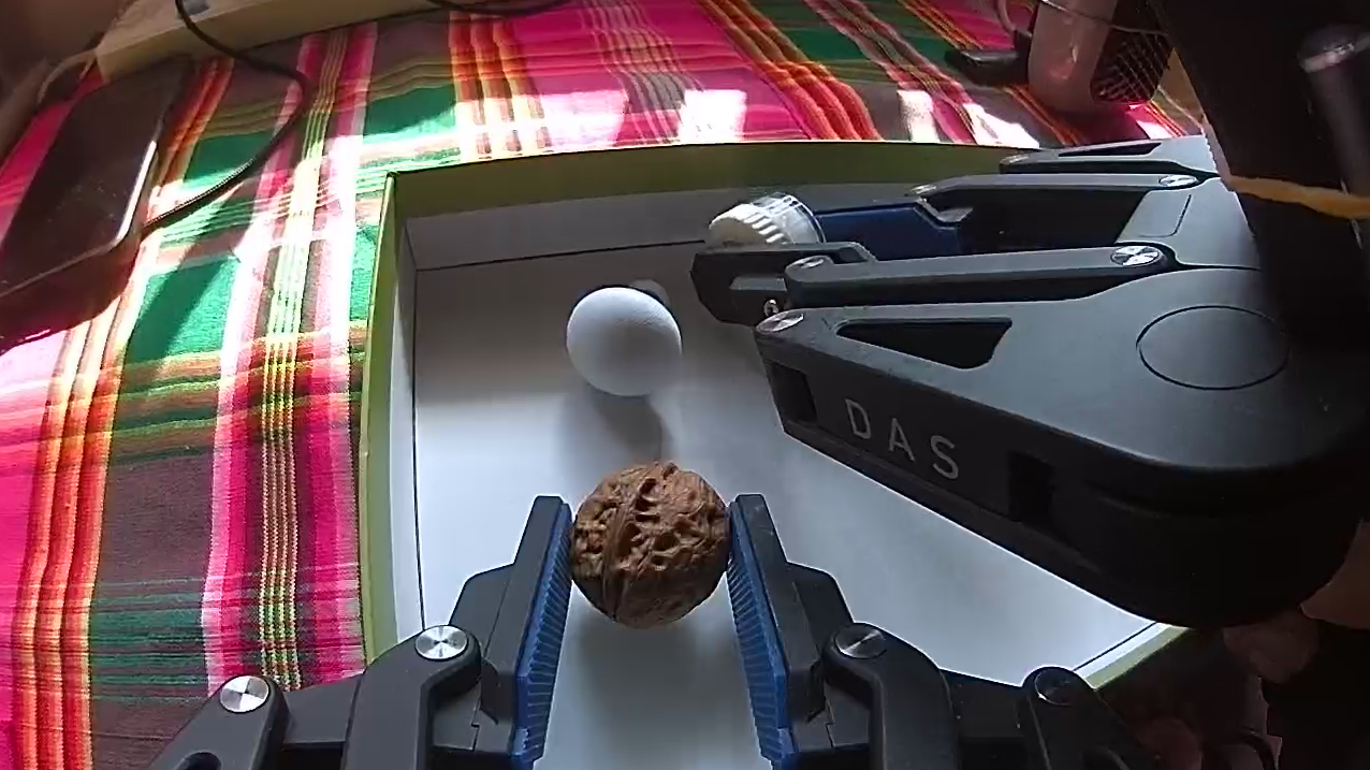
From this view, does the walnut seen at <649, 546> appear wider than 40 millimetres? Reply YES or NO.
NO
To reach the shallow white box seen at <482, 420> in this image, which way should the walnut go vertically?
up
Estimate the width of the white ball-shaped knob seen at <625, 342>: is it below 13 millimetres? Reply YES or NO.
NO
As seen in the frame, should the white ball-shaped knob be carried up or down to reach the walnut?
down
